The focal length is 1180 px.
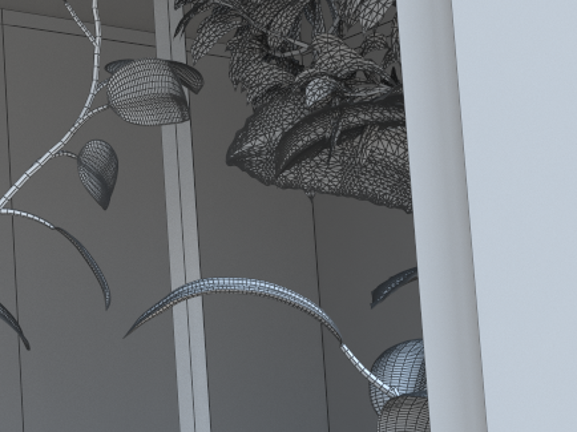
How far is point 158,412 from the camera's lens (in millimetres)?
8471

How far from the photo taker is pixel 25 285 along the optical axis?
8.03 m

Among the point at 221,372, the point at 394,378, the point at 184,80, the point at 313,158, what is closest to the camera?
the point at 394,378

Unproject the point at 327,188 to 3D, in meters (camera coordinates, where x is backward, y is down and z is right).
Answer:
(-1.66, -0.04, 0.06)

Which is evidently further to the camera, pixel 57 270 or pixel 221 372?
pixel 221 372

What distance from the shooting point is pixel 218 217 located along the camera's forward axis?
355 inches

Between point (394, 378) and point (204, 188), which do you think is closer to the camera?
point (394, 378)

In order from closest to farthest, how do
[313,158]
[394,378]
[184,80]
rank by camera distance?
[394,378] < [184,80] < [313,158]

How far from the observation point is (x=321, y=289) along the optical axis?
9486 millimetres

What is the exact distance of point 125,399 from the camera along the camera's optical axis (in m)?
8.33

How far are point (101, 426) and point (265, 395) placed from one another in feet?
4.52

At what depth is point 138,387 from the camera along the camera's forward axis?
8.41 metres

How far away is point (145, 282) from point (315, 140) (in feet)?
23.4

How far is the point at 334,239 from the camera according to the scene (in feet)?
30.7

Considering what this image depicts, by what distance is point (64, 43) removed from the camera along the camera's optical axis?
8.47 m

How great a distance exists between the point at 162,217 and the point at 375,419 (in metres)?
2.20

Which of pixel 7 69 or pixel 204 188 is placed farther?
pixel 204 188

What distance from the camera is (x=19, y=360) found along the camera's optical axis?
26.0 feet

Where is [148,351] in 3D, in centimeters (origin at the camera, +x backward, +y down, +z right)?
(-849, 96, -98)

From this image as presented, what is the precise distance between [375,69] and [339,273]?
7799 mm

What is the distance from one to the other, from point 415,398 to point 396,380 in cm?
14

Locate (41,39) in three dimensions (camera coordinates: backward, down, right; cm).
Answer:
(-837, -120, -166)
